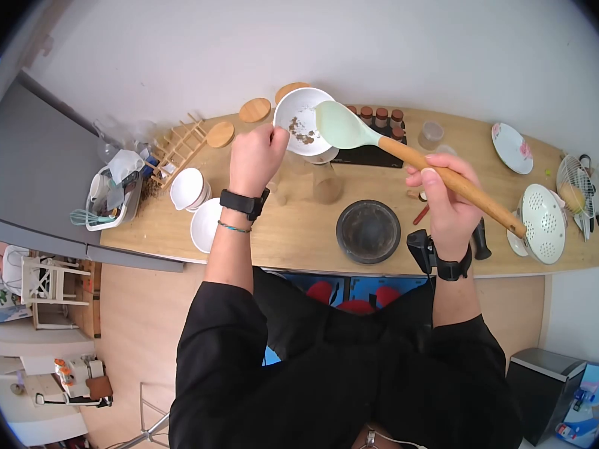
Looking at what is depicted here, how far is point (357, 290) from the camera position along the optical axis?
1.085 m

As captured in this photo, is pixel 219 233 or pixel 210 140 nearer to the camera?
pixel 219 233

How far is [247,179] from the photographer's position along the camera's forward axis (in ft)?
1.015

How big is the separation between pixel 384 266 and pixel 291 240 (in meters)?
0.243

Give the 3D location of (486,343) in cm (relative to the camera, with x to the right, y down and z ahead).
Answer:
(29.1, 18.2, 23.2)

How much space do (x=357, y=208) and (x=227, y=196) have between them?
0.283 metres

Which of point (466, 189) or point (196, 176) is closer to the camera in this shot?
point (466, 189)

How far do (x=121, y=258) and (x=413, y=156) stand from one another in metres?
1.805

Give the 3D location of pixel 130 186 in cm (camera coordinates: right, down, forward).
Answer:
(-59.4, -14.2, 64.2)

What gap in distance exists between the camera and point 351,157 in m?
0.595

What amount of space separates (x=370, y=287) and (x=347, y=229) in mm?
662

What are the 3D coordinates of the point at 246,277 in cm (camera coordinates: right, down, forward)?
(-8.2, 8.2, 34.6)

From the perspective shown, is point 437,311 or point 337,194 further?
point 337,194

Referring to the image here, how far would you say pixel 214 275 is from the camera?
0.317 metres

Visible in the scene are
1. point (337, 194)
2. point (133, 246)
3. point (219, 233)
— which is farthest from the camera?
point (133, 246)

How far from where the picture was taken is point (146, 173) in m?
0.788

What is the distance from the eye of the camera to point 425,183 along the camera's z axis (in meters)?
0.190

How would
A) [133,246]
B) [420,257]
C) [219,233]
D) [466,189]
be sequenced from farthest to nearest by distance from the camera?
[133,246] > [219,233] > [420,257] > [466,189]

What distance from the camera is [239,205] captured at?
0.305 meters

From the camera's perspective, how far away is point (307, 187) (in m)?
0.623

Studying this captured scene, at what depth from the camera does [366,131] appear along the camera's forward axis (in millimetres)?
251

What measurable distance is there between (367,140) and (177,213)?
0.668 metres

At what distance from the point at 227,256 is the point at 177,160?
2.131ft
